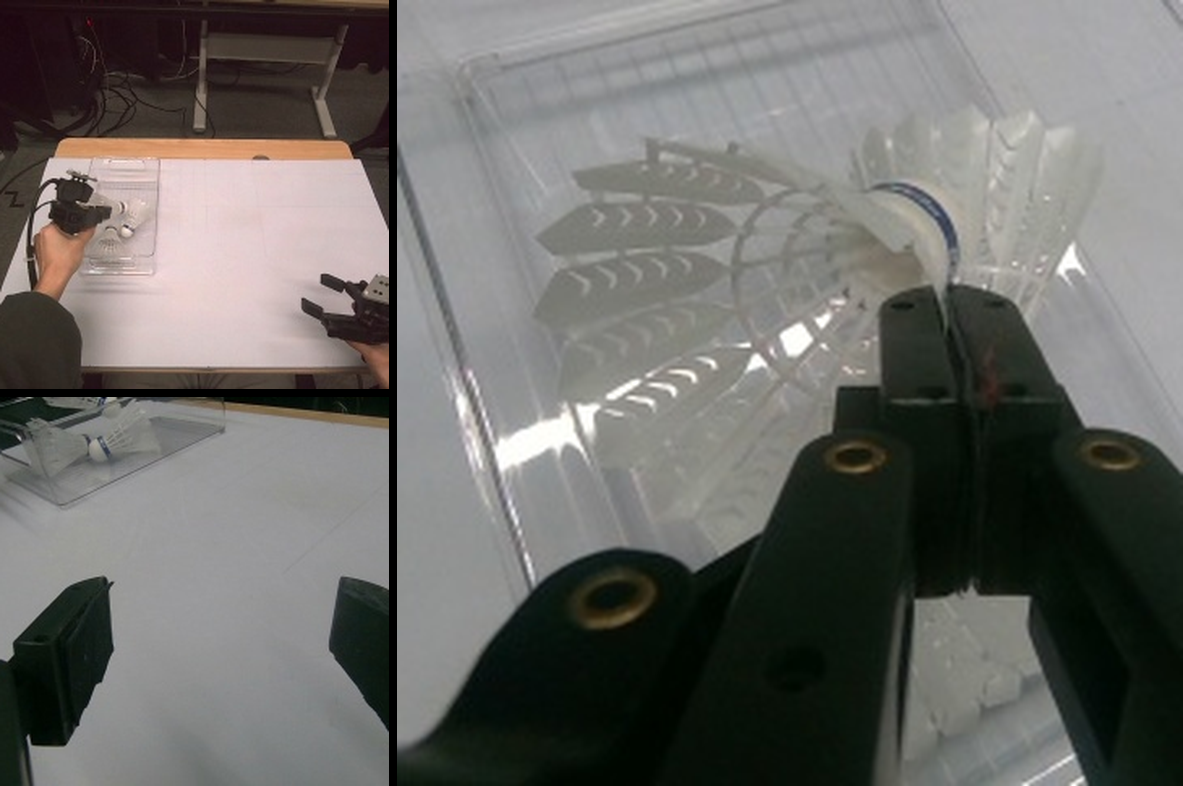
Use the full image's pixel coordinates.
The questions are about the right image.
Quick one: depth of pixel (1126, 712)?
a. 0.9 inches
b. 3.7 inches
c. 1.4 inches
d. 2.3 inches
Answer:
d.
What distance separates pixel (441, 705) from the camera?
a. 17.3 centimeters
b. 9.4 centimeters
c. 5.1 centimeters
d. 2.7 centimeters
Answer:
a.
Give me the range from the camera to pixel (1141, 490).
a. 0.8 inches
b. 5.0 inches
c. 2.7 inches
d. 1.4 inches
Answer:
c.
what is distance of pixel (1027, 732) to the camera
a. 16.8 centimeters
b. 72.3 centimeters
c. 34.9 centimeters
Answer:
a.
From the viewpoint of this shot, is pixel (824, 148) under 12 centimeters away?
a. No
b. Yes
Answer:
a.
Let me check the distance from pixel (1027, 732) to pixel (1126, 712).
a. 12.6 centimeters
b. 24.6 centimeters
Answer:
a.
